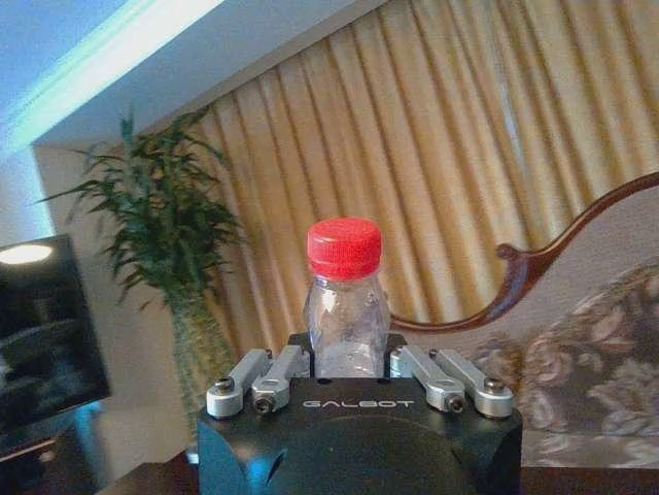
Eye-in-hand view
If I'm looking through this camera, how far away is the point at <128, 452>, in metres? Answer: About 2.45 metres.
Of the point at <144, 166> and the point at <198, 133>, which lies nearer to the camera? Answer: The point at <144, 166>.
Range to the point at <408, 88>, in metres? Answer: About 2.13 metres.
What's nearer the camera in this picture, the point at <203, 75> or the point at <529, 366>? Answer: The point at <529, 366>.
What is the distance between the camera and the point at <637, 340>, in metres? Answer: About 1.11 metres.
